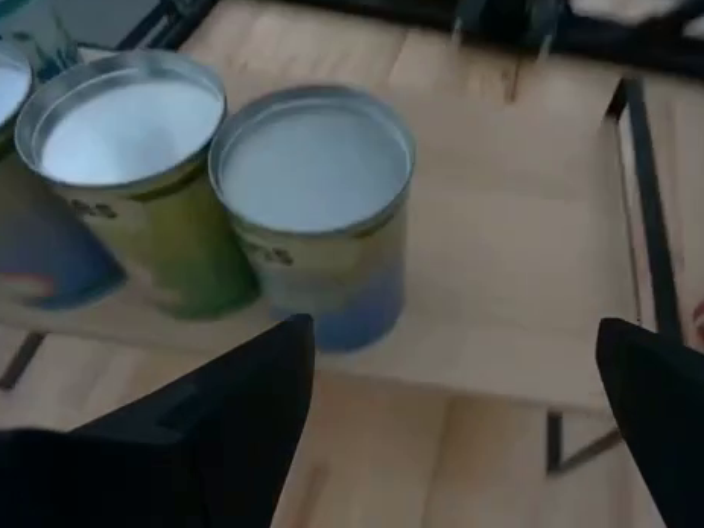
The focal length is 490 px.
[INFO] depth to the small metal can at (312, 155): 17 cm
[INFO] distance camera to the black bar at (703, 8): 53 cm
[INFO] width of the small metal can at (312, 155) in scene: 6 cm
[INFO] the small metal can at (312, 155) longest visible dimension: 11 cm
